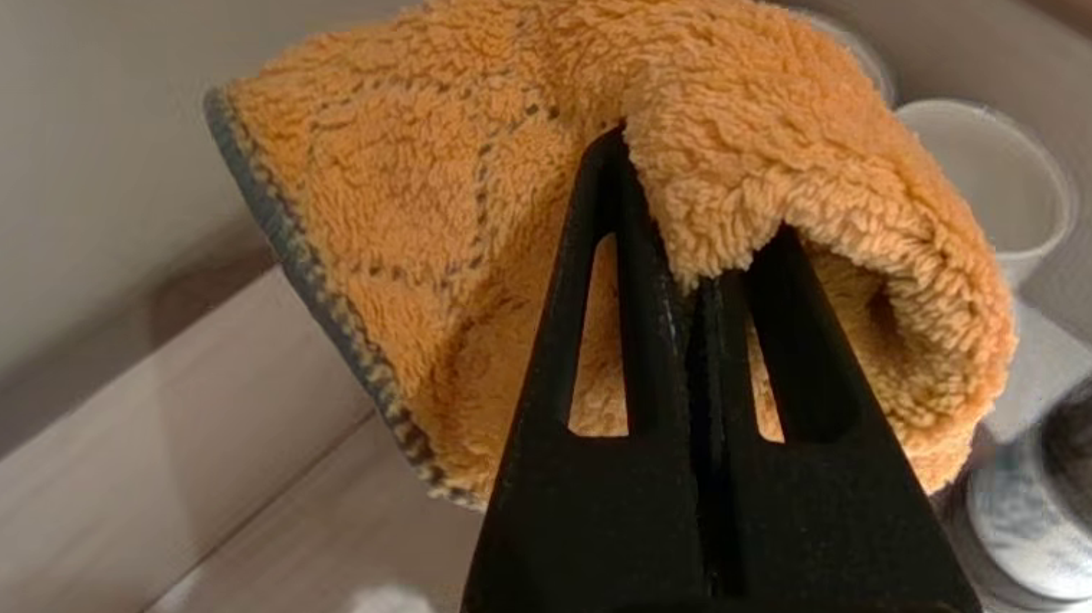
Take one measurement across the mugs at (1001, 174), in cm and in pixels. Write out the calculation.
Actual size: about 8.2 cm
Edges: (950, 98), (1053, 251)
Apparent size = sqrt((1053 - 950)^2 + (251 - 98)^2) = 184 px
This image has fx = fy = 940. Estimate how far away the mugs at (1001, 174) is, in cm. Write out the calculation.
Distance from the camera = focal length * actual size / apparent size = 940 * 8.2 / 184 = 41.9 cm
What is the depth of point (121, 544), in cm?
31.0
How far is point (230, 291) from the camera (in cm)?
27.3
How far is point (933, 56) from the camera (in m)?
0.447
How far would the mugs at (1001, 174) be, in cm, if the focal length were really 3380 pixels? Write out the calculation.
Distance from the camera = focal length * actual size / apparent size = 3380 * 8.2 / 184 = 150.6 cm
